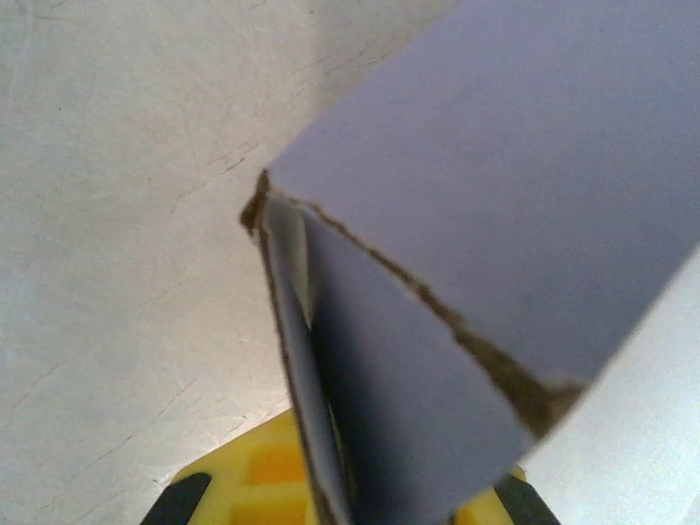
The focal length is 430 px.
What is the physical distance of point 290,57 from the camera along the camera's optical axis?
15.7cm

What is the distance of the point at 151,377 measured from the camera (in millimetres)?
149

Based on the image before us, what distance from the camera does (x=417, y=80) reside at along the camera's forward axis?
0.424ft

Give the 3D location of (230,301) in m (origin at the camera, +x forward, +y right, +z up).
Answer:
(0.158, -0.042, -0.014)

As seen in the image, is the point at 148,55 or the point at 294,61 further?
the point at 294,61

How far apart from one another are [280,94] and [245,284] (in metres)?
0.071

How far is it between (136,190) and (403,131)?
0.088 meters

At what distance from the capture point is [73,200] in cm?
13.2

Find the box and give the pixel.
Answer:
[514, 186]

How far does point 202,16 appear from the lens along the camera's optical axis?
14.2cm

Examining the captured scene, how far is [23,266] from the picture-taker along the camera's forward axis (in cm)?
12.8

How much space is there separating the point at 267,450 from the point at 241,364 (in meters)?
0.096

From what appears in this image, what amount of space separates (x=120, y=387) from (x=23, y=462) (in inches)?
1.36

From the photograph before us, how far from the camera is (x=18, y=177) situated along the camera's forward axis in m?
0.125

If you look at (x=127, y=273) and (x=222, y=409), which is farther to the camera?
(x=222, y=409)

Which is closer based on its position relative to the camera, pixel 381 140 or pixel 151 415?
pixel 381 140

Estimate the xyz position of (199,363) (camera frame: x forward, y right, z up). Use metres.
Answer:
(0.156, -0.052, -0.036)

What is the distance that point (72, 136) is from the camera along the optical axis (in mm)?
130
